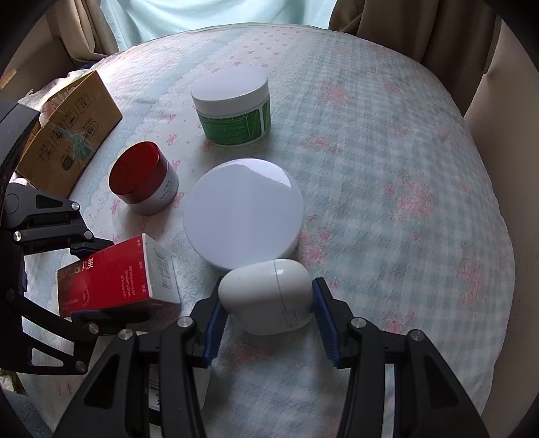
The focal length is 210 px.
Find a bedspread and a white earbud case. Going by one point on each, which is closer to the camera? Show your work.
Bedspread: pixel (387, 152), depth ≈ 16.6 cm
White earbud case: pixel (268, 300), depth ≈ 8.9 cm
Comparison: 8.9 < 16.6
Closer to the camera: white earbud case
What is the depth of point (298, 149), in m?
0.171
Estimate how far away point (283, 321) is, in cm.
10.3
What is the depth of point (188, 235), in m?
0.108
